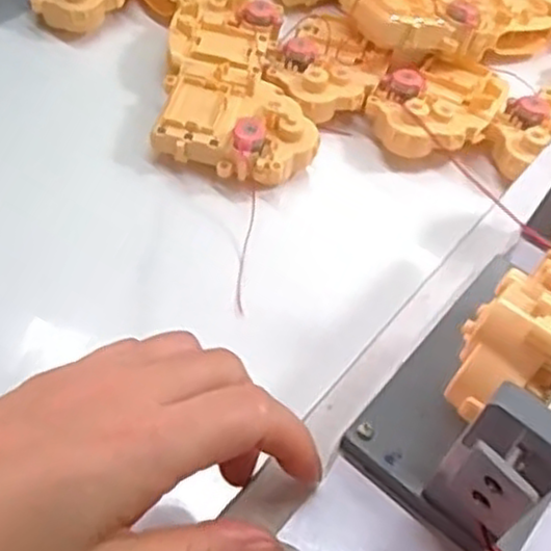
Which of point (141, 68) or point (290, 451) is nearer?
point (290, 451)

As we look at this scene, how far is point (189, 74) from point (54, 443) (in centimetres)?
29.2

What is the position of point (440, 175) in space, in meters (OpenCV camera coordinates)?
(0.106, -0.066, 0.487)

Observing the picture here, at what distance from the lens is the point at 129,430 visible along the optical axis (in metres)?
0.235

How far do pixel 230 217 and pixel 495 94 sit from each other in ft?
0.644

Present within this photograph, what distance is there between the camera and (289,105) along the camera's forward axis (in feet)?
1.504

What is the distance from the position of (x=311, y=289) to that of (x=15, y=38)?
0.921 ft

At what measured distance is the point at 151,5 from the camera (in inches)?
20.97

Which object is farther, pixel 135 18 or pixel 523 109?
pixel 135 18

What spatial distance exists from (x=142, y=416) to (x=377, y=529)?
10.2 centimetres

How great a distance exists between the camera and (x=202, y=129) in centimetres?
44.0

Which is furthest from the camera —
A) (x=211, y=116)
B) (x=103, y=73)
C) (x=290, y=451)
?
(x=103, y=73)

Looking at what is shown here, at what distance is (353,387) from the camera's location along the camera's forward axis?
31.1 centimetres

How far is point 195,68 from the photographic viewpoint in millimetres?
470

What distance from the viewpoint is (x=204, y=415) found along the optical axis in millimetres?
245

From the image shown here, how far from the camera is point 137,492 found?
0.760 ft

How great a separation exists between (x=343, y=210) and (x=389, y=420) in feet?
0.607

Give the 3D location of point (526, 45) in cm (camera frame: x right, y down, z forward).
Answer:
(19.3, -17.8, 57.4)

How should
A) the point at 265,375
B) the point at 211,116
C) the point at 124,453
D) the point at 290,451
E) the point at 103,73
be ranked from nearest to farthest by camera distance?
1. the point at 124,453
2. the point at 290,451
3. the point at 265,375
4. the point at 211,116
5. the point at 103,73

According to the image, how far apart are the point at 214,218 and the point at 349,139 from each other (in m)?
0.118

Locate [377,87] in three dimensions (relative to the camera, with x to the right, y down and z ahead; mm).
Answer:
(66, -123, 484)

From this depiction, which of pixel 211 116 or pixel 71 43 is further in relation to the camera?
pixel 71 43

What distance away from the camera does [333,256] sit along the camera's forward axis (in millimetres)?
436
